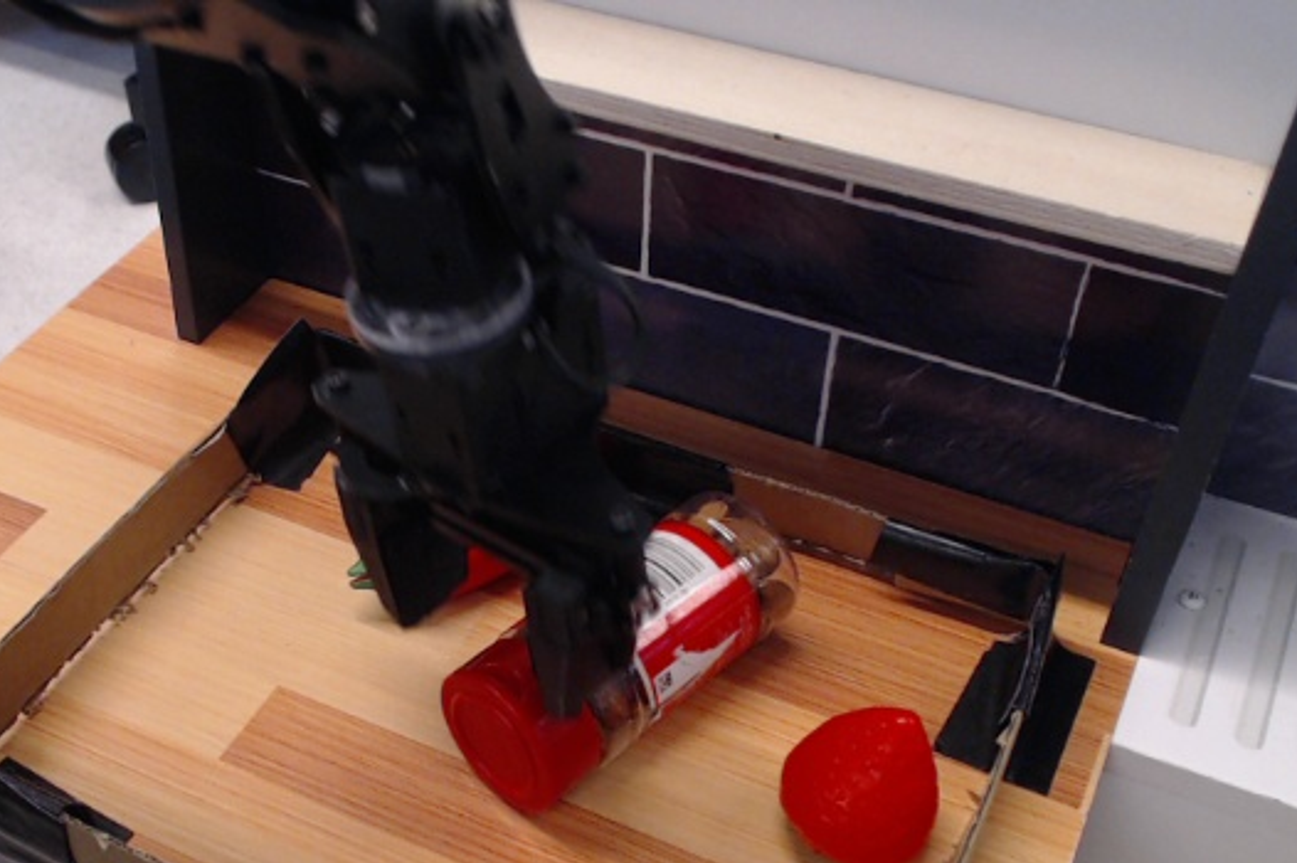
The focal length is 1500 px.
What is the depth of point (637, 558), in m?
0.346
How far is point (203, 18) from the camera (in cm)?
22.6
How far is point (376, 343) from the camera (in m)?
0.308
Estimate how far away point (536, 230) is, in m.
0.305
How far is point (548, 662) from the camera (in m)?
0.353
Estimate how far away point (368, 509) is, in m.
0.371
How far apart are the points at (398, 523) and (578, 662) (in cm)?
6.6
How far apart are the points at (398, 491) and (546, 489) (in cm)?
5.4
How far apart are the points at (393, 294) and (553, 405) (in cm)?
5.1
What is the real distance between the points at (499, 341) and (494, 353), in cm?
0.9
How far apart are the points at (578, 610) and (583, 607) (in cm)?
0.2
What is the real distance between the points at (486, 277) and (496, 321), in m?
0.009
